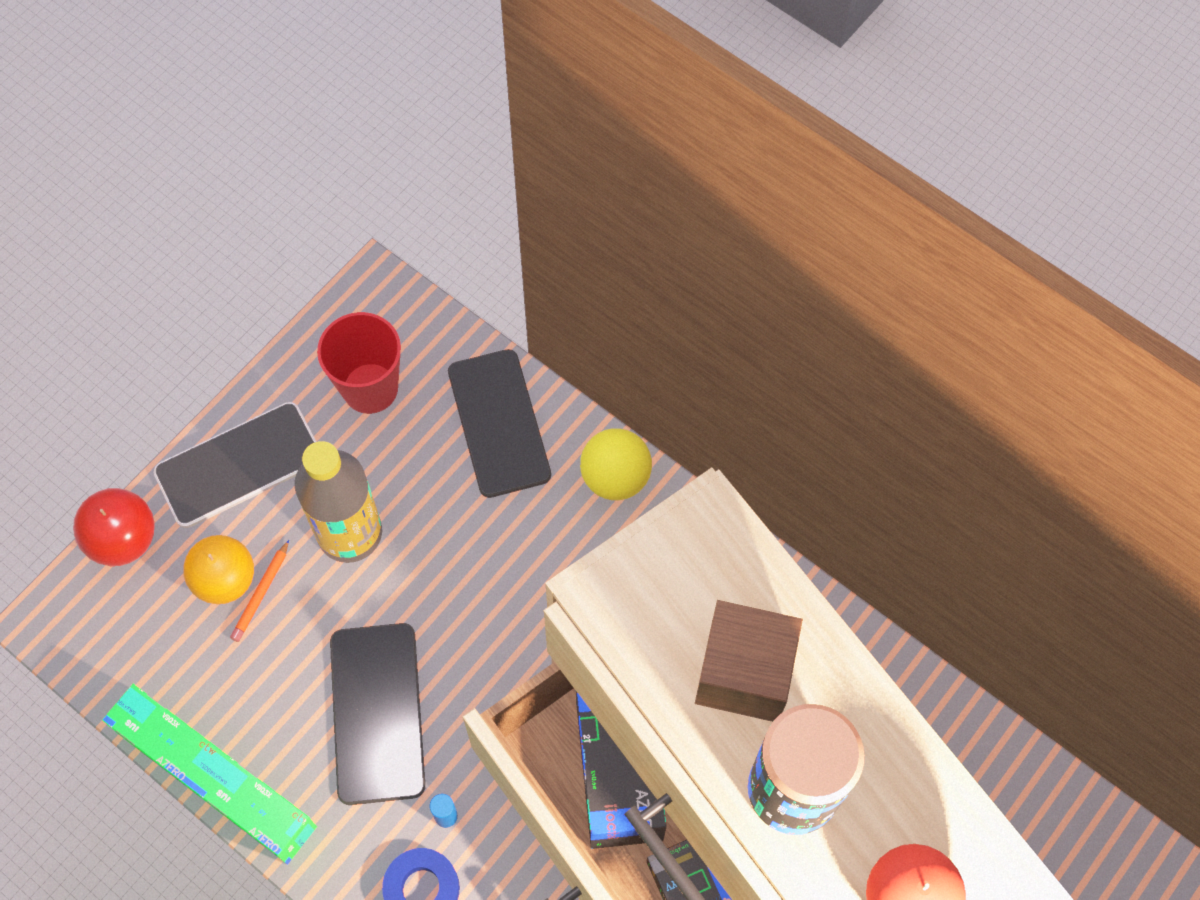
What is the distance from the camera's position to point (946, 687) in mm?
1494

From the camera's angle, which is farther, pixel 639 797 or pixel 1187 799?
pixel 1187 799

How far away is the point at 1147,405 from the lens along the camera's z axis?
1398 millimetres

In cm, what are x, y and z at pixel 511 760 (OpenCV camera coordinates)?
(-7.1, 25.0, 134.1)

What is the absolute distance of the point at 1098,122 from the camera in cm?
254.0

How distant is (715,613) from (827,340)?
22.91 inches

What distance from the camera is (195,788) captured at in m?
1.408

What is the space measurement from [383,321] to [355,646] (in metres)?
0.299

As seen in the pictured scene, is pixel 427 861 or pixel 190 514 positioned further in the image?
pixel 190 514

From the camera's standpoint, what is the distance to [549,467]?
1567 mm

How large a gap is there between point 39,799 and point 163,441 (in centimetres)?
51.0

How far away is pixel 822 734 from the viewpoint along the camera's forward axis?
1086mm

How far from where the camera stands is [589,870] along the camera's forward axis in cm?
130.7

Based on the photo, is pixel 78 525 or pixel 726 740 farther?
pixel 78 525

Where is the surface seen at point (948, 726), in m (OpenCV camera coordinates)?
(0.310, 0.246, 1.481)

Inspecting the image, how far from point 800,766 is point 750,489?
1087 mm

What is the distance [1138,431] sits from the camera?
1437 millimetres
